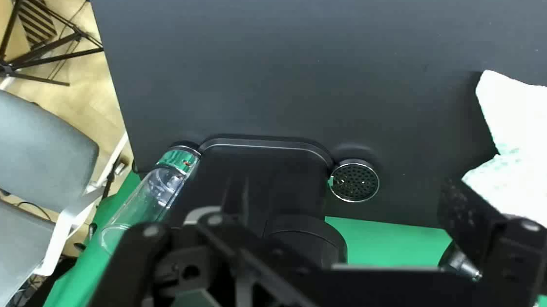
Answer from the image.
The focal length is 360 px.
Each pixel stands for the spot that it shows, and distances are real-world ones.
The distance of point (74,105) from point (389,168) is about 68 inches.
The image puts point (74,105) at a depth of 73 inches.
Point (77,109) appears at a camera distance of 73 inches.
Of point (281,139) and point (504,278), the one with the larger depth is point (281,139).
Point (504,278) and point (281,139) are 23 inches apart.
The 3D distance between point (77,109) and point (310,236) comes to 70 inches.
